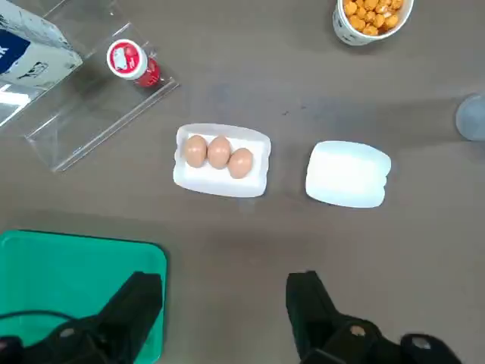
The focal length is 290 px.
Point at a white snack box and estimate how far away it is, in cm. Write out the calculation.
Pixel: (348, 173)
Edge pixels: (307, 168), (386, 179)
Size in the image = sqrt((386 - 307)^2 + (179 - 168)^2) = 80 px
Physical size ≈ 15.3 cm
Depth = focal length * physical size / size in the image = 290 * 15.3 / 80 = 55.5 cm
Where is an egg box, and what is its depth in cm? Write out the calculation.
Pixel: (204, 178)
Edge pixels: (174, 155), (268, 165)
Size in the image = sqrt((268 - 174)^2 + (165 - 155)^2) = 95 px
Physical size ≈ 17.8 cm
Depth = focal length * physical size / size in the image = 290 * 17.8 / 95 = 54.3 cm
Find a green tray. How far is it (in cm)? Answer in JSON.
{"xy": [76, 281], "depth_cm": 60.3}
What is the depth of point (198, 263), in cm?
59.7
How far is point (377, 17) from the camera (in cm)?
48.0
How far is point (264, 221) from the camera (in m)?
0.581
